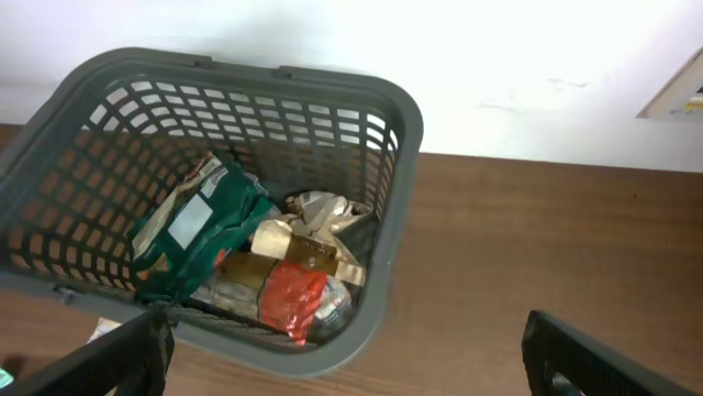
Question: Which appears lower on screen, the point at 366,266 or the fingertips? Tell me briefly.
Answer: The fingertips are lower in the image.

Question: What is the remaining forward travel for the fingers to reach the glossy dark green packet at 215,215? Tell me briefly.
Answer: 0.32 m.

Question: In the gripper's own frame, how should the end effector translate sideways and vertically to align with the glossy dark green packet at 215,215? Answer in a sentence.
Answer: Move the gripper 0.17 m left and 0.13 m down.

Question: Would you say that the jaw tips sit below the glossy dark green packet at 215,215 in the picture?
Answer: Yes.

